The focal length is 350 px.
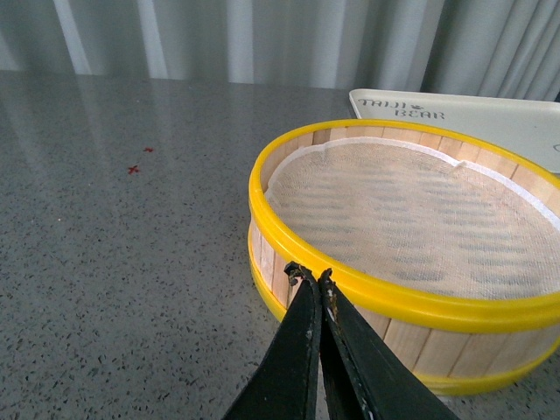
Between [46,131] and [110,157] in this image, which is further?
[46,131]

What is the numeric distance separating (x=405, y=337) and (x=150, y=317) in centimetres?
14.6

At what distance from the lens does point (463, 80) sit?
0.617 metres

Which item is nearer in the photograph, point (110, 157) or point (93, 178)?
point (93, 178)

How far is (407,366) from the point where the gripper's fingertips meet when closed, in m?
0.102

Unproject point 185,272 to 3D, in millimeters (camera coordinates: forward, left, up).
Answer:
(244, 66, -40)

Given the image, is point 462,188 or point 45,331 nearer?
point 45,331

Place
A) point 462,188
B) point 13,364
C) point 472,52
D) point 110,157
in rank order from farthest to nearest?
point 472,52 → point 110,157 → point 462,188 → point 13,364

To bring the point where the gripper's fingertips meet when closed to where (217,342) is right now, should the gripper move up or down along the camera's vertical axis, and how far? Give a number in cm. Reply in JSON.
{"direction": "down", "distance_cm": 5.1}

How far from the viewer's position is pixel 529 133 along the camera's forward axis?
20.47 inches

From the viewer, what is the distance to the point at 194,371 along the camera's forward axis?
18.4cm

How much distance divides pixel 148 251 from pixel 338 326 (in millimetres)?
215

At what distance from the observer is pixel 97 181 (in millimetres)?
340

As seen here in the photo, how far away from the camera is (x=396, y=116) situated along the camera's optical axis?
0.544 m

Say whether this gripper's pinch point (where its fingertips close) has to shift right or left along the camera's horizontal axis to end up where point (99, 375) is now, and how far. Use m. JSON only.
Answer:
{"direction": "left", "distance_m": 0.103}

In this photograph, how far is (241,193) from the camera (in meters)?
0.333

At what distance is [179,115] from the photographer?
505mm

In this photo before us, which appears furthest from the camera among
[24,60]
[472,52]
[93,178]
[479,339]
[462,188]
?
[24,60]

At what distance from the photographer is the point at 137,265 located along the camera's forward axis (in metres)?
0.248

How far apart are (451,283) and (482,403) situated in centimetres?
6.3

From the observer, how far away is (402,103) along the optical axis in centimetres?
60.6

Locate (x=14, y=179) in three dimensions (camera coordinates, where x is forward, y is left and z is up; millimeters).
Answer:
(337, 258, 35)

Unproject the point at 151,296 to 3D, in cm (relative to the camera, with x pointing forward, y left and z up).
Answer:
(22.5, 8.3, -5.2)

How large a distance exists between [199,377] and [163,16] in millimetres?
586

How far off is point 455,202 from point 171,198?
0.246 metres

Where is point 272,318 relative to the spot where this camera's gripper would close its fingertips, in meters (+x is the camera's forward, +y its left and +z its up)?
(0.114, 0.013, -0.042)

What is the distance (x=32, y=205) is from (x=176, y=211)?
12.7cm
